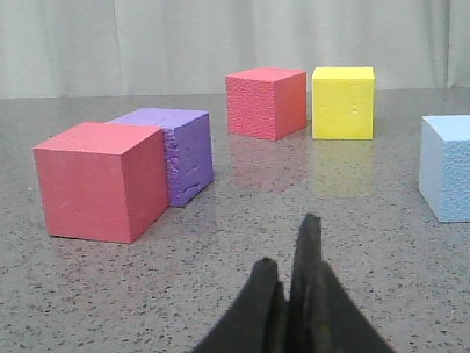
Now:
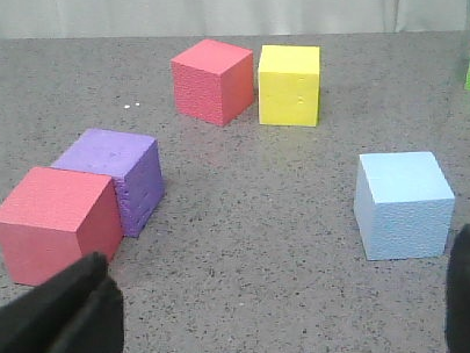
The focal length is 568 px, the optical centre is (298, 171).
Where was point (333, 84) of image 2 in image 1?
[387, 116]
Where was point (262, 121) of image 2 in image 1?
[316, 135]
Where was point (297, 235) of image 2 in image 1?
[357, 205]
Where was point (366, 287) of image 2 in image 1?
[440, 241]
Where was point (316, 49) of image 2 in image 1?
[369, 68]
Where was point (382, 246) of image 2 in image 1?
[455, 202]
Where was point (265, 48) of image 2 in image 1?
[317, 69]
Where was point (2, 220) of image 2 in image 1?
[47, 147]
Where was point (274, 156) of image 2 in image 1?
[329, 157]
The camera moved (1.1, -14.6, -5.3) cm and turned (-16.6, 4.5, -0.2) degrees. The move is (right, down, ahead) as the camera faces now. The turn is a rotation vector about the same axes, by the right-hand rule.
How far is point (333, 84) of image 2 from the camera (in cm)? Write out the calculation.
Match in image 1: (387, 116)
Lens distortion: small
Without the rotation = (387, 116) rotated by (16.6, -4.5, 0.2) degrees = (347, -58)
Shift in y = -58 - 84 = -142 px
Pixels from centre = -58 - 171 = -229 px
Depth = (focal length · move down - pixels from centre · move ahead) / shift = (568 · (-14.6) - (-229) · (-5.3)) / (-142) = (-8292.8 - 1213.7) / (-142) = -9506.5 / (-142) = 66.9 cm
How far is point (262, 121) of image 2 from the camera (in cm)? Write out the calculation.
Match in image 1: (316, 135)
Lens distortion: small
Without the rotation = (316, 135) rotated by (16.6, -4.5, 0.2) degrees = (271, -38)
Shift in y = -38 - 121 = -159 px
Pixels from centre = -38 - 171 = -209 px
Depth = (focal length · move down - pixels from centre · move ahead) / shift = (568 · (-14.6) - (-209) · (-5.3)) / (-159) = (-8292.8 - 1107.7) / (-159) = -9400.5 / (-159) = 59.1 cm
